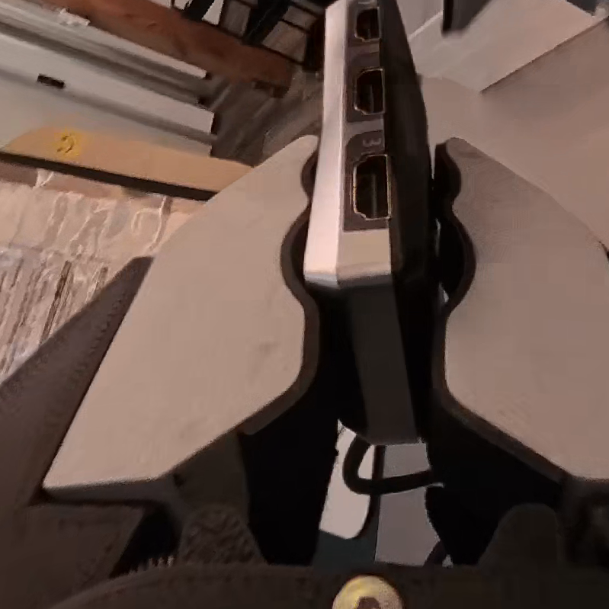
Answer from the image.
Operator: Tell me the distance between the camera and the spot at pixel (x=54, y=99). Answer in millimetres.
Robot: Roughly 4103 millimetres.
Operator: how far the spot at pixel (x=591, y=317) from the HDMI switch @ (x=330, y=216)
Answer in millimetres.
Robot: It comes to 39 millimetres.
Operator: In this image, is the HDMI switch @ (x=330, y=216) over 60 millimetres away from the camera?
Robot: yes
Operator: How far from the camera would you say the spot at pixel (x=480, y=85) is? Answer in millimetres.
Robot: That's 489 millimetres.
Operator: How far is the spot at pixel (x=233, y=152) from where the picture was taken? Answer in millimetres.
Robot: That's 3981 millimetres.
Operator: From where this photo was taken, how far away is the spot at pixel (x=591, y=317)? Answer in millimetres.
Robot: 80 millimetres from the camera.
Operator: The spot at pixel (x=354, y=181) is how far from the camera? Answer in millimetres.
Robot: I'd estimate 92 millimetres.
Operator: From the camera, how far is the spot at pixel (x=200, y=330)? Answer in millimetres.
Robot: That's 86 millimetres.
